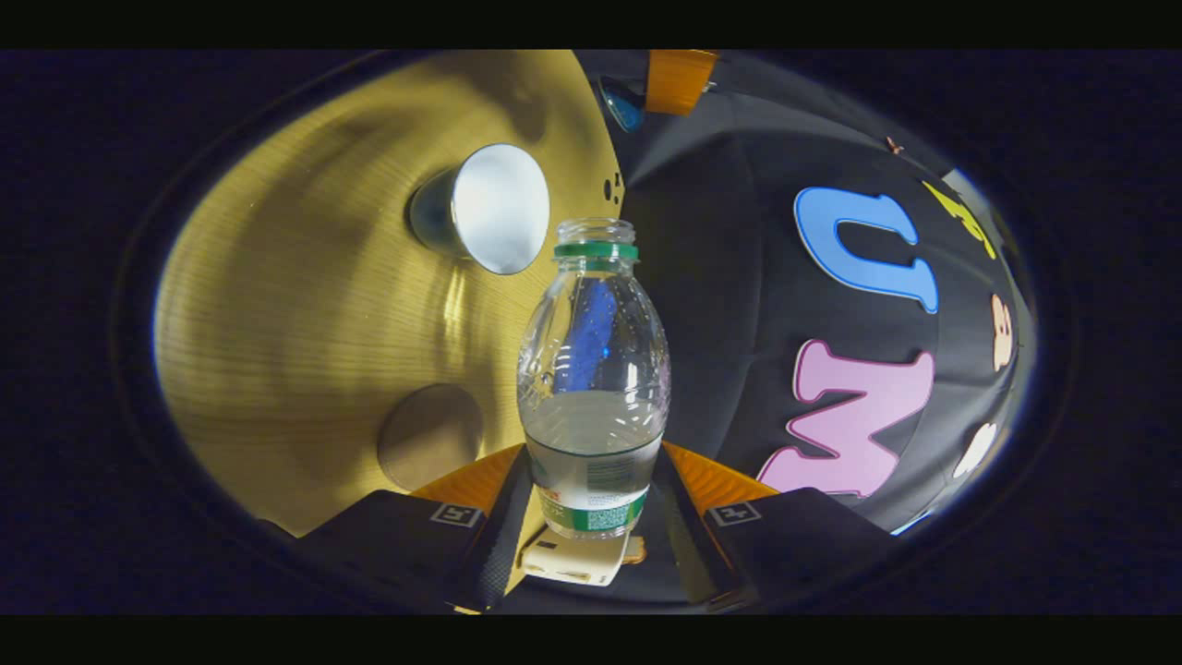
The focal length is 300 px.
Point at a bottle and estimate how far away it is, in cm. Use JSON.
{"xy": [593, 361], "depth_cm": 10.3}
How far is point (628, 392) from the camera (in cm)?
10.5
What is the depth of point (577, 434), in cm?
10.7
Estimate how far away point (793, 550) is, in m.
0.05
